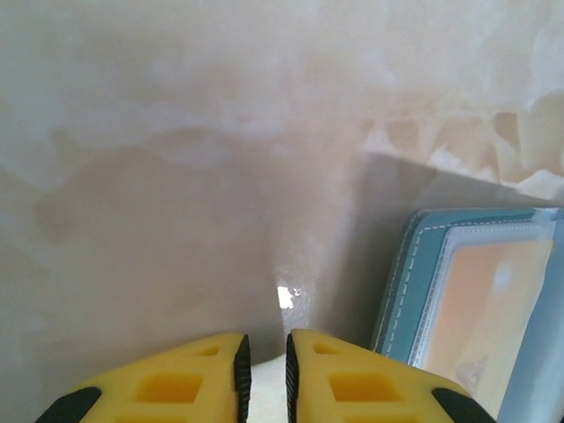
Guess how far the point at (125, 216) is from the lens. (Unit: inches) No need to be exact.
approximately 3 in
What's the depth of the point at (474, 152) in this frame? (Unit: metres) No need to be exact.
approximately 0.11 m
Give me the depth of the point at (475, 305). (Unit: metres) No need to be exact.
approximately 0.11 m
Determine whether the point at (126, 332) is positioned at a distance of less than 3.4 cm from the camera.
no
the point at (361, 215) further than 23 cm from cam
no
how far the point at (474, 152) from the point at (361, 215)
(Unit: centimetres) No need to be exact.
approximately 4 cm
